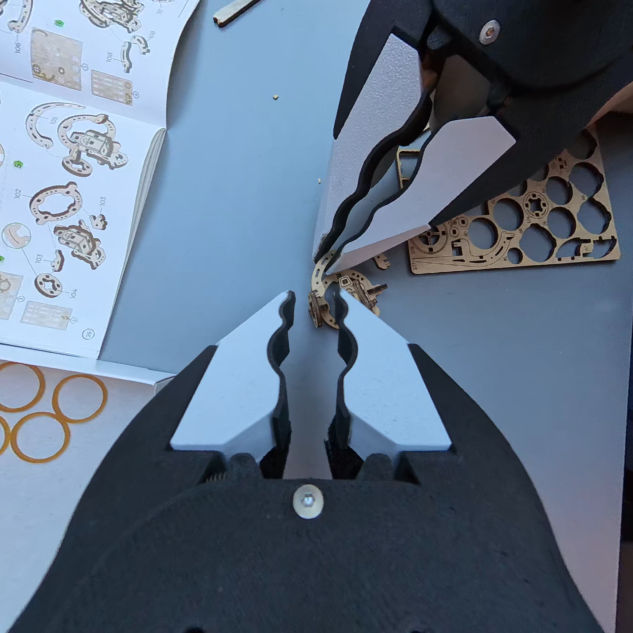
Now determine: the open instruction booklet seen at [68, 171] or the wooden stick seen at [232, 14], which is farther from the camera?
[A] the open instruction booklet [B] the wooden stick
[B] the wooden stick
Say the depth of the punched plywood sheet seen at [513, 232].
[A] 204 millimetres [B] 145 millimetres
[A] 204 millimetres
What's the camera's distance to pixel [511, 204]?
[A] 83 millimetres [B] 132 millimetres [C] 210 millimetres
[C] 210 millimetres
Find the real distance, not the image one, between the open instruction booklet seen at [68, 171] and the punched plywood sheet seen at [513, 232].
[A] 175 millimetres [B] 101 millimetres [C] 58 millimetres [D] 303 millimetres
[D] 303 millimetres
